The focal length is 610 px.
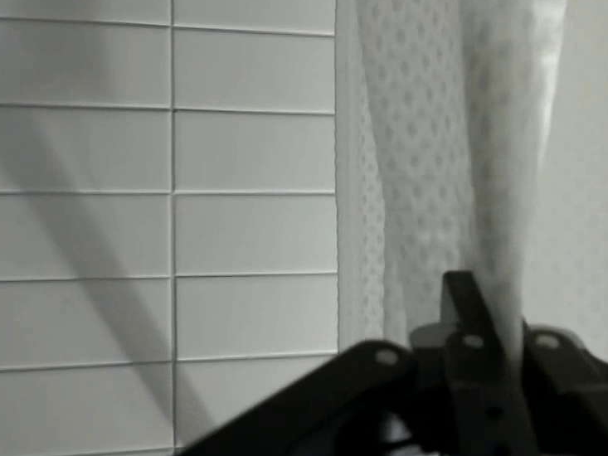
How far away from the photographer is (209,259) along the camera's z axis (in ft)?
1.787

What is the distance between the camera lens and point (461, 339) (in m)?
0.123

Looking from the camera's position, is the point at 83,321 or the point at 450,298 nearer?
the point at 450,298

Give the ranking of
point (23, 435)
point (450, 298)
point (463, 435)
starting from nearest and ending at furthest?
point (463, 435) → point (450, 298) → point (23, 435)

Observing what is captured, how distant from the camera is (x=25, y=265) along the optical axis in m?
0.531

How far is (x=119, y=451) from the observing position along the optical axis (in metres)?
0.527

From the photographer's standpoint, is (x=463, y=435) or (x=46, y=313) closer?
(x=463, y=435)

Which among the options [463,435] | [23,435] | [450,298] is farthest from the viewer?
[23,435]

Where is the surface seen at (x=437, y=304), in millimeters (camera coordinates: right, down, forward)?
(38, 22, 171)

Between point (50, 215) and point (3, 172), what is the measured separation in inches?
2.00

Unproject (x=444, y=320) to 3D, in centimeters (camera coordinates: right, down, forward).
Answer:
(3.6, 2.3, 15.0)

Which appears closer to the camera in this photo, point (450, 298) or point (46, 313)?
point (450, 298)

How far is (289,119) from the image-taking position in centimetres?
56.1

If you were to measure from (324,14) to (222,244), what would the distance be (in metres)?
0.234

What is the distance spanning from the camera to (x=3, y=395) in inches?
20.62

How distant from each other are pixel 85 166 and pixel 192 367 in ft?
0.640

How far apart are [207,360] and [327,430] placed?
0.457 m

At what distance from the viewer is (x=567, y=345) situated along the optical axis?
4.71 inches

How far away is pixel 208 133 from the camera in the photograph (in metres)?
0.554

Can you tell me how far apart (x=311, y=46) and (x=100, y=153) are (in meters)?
0.210

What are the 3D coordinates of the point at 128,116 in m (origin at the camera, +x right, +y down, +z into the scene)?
(-0.150, -0.096, 0.549)

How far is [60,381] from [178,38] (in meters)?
0.313

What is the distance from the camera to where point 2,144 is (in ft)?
1.762
